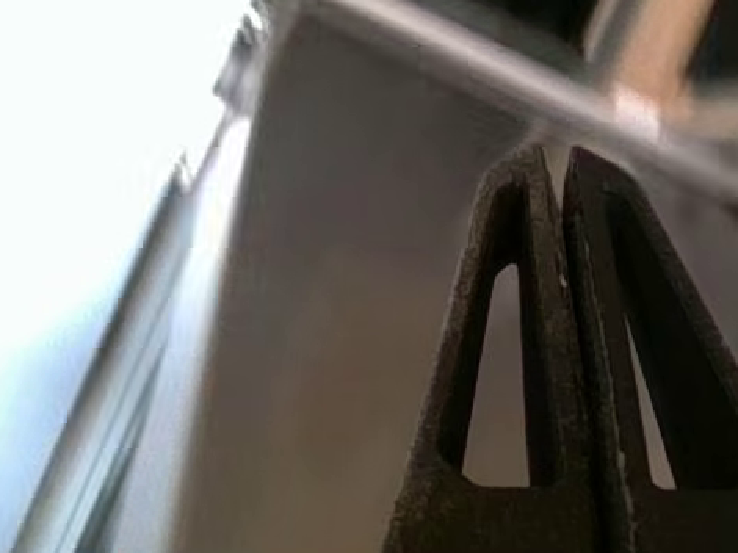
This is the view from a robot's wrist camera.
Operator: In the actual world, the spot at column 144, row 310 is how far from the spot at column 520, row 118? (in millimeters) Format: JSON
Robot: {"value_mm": 316}
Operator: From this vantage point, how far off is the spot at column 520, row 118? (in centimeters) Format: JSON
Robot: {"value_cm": 77.7}
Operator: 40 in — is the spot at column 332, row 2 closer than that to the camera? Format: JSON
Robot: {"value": true}
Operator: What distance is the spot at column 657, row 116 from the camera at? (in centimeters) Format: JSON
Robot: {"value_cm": 77.9}
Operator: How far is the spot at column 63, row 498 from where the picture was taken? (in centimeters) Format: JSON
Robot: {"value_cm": 73.8}
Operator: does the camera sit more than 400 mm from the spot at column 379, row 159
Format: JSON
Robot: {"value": true}
